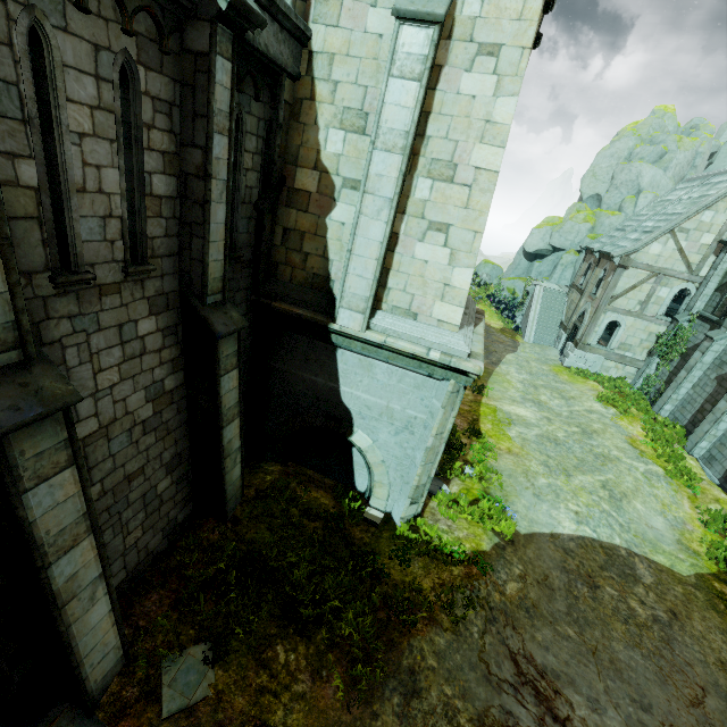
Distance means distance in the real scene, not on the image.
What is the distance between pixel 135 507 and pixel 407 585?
578 cm

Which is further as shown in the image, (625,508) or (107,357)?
(625,508)

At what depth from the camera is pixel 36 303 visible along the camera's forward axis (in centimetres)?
421

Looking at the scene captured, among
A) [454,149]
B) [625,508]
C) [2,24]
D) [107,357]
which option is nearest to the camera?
[2,24]

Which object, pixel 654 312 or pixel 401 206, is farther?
pixel 654 312

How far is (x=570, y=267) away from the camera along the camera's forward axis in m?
35.1

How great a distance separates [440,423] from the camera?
8.20 m

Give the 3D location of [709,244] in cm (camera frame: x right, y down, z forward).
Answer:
(1945, -667, 2044)

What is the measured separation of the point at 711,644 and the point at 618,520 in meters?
3.47

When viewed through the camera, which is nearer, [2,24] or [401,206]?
[2,24]

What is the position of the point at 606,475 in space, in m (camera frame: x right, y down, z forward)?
(9.06, 4.18, 13.59)

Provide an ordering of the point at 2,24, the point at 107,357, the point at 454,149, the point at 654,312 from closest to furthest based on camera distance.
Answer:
the point at 2,24
the point at 107,357
the point at 454,149
the point at 654,312

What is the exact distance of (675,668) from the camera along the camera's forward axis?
807cm

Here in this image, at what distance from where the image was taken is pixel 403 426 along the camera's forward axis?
8.70 m

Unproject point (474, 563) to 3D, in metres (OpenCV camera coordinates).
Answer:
(2.68, 4.86, 8.80)

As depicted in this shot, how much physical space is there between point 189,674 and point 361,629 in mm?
3055

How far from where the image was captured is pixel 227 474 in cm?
777

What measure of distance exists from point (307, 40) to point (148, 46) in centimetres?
366

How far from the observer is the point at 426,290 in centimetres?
764

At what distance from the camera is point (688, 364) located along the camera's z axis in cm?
1925

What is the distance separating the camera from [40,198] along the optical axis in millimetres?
3920

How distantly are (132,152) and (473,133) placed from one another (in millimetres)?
5549

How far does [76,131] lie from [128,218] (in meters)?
1.23
